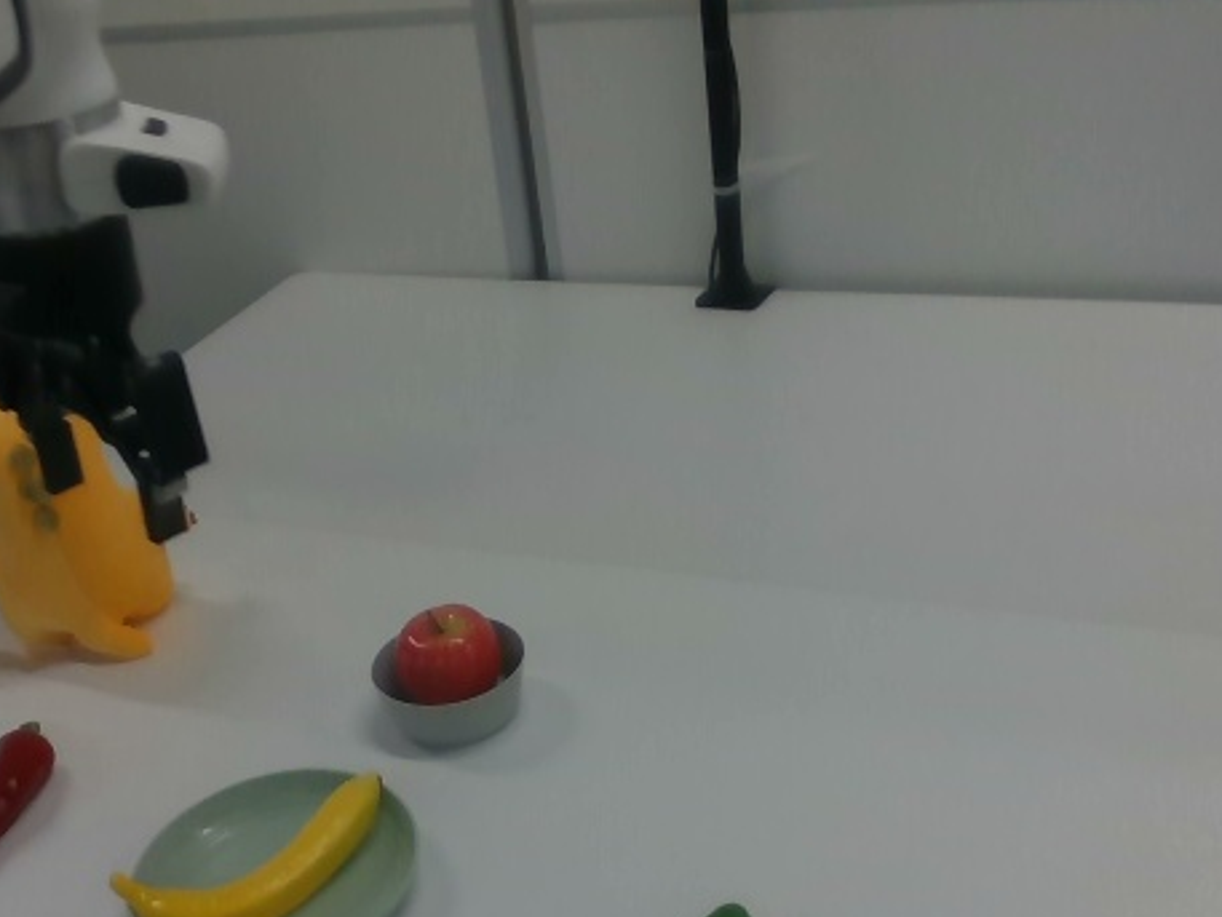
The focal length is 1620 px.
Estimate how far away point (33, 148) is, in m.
0.719
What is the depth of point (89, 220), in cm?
76.2
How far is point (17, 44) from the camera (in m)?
0.672
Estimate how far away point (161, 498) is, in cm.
81.7
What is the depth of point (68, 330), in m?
0.773
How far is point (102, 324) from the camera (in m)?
0.779
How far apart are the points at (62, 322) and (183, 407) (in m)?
0.068
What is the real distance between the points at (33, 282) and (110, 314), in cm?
3.9
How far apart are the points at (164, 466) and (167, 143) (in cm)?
15.1
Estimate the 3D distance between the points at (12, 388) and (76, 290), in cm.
12.3
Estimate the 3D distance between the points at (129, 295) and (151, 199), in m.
0.060
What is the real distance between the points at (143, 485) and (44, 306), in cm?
10.1
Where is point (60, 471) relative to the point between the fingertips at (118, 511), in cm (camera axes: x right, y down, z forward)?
-3.6, -2.3, 1.6
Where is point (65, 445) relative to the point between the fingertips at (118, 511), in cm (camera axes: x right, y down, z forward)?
-3.2, -3.7, 1.3
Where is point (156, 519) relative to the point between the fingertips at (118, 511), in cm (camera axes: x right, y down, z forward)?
2.9, 0.7, -4.3
